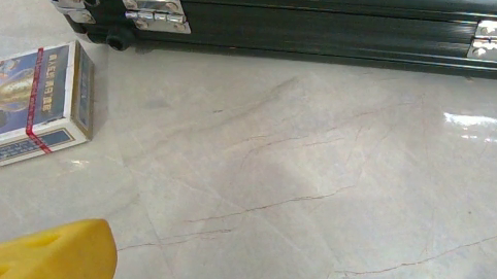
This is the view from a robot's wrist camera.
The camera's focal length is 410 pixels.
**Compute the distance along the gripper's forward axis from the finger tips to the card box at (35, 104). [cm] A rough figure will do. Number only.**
10

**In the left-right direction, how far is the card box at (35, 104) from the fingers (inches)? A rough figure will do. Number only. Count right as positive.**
-5

